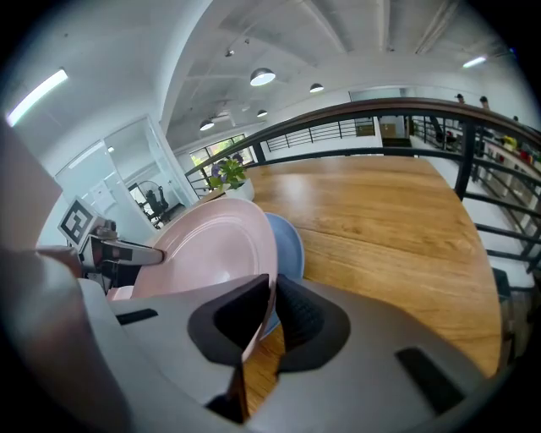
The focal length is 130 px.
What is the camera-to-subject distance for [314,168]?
18.50 inches

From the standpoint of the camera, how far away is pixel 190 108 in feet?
10.530

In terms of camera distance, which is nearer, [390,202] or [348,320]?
[348,320]

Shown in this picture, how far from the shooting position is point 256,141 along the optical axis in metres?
0.861

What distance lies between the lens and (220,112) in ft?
13.114

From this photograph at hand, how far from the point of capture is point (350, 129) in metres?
4.212

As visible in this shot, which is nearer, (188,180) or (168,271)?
(168,271)

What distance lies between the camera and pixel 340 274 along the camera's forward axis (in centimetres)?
14.4

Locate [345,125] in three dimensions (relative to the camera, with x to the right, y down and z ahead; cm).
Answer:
(298.5, -362.2, 426.9)

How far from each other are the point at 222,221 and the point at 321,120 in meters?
0.663

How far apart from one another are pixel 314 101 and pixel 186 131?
511.1 cm

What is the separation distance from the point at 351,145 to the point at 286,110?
328.9 centimetres

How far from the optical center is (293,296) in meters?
0.078

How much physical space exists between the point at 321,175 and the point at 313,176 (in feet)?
0.097

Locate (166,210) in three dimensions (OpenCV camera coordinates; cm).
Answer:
(-364.0, -9.0, 358.2)

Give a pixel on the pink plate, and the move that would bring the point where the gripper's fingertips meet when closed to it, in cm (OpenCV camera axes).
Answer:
[207, 249], offset (-9.4, 0.4, 7.3)

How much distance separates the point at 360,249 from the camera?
159 mm

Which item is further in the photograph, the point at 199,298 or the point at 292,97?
the point at 292,97
